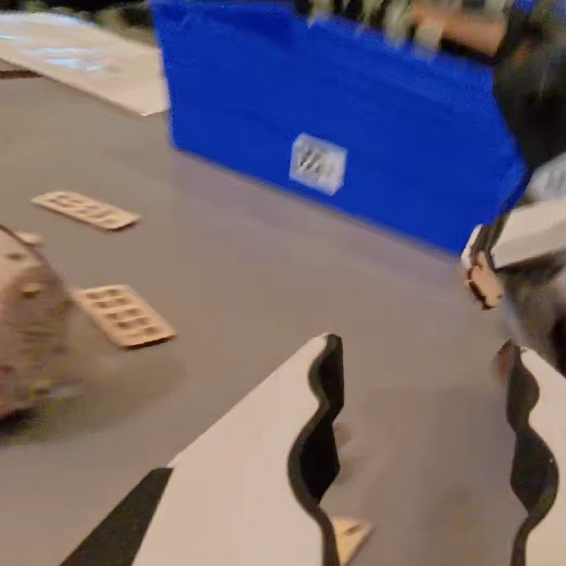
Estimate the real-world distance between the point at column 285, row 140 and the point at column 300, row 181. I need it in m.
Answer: 0.032 m
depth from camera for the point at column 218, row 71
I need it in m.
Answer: 0.516 m
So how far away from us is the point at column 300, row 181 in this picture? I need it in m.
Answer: 0.523 m
